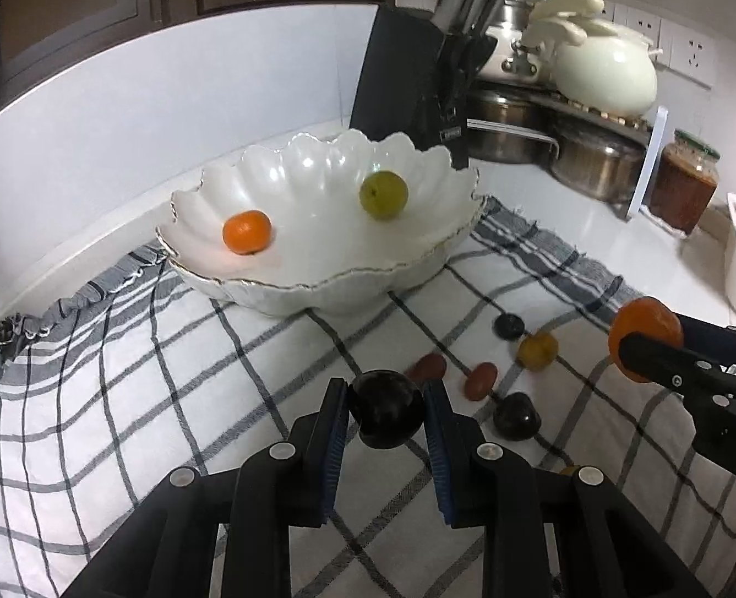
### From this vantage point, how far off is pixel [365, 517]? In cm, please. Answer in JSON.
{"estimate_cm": 15.1}

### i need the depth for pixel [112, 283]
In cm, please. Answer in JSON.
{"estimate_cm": 29.8}

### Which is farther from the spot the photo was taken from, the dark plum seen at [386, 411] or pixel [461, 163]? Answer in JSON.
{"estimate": "pixel [461, 163]"}

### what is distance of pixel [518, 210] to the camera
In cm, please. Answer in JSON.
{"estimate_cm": 36.4}

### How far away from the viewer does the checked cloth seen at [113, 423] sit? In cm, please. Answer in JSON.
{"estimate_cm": 18.8}

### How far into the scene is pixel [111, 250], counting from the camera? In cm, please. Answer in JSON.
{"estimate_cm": 31.5}

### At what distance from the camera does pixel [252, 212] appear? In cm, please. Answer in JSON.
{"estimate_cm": 29.0}

